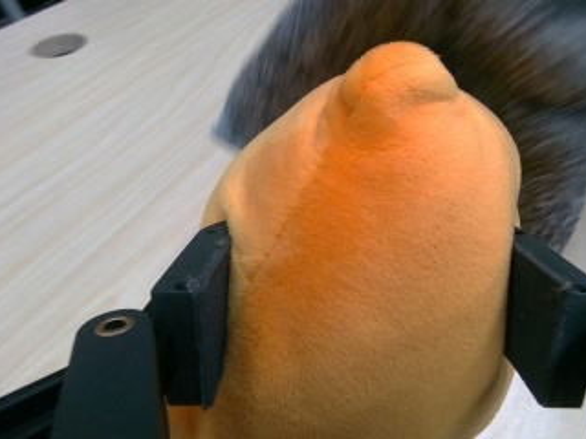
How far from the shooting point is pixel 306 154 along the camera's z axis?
0.08 meters

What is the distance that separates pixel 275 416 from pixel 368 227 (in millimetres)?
41

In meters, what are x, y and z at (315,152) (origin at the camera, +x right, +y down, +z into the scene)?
(0.005, -0.013, 0.078)

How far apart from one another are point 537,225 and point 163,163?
0.754 feet

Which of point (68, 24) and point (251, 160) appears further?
point (68, 24)

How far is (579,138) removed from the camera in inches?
5.21

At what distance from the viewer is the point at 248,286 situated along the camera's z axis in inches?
3.25

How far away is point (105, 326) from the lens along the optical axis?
0.221 ft

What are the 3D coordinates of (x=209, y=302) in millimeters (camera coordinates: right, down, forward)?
(-15, 15, 74)

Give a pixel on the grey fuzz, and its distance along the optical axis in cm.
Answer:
[530,101], 13.3 cm

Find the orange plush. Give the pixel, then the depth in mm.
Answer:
(376, 209), 74 mm

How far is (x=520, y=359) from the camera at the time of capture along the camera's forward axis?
73 mm

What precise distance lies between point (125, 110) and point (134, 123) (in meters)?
0.02

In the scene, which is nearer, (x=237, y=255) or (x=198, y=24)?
(x=237, y=255)

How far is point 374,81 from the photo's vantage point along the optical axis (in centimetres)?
7.3

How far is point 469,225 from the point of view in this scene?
72 mm

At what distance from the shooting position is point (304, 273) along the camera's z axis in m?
0.08

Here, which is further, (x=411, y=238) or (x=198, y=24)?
(x=198, y=24)
